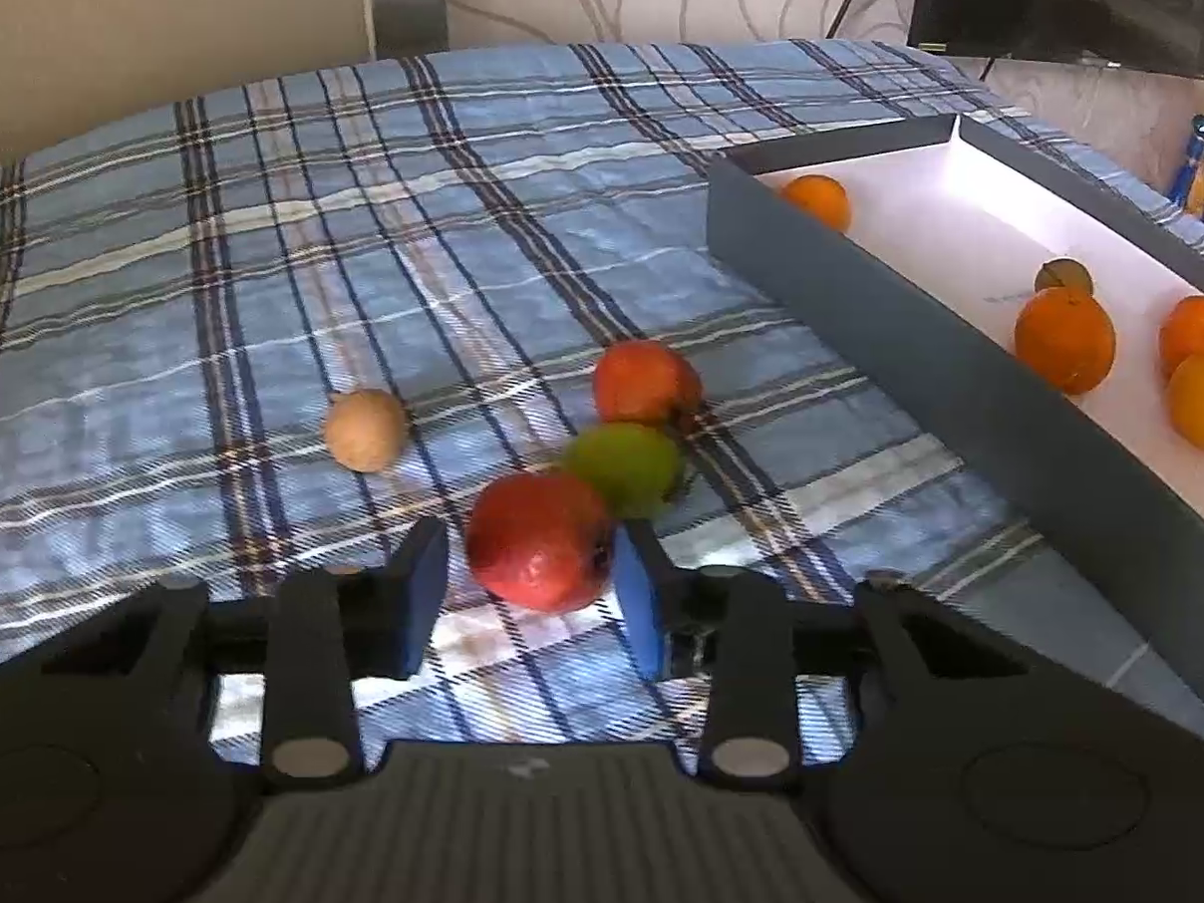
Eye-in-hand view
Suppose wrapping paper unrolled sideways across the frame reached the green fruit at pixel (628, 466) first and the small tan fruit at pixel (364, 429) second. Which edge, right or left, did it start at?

Right.

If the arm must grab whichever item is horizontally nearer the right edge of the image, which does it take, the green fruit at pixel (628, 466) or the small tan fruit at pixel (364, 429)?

The green fruit.

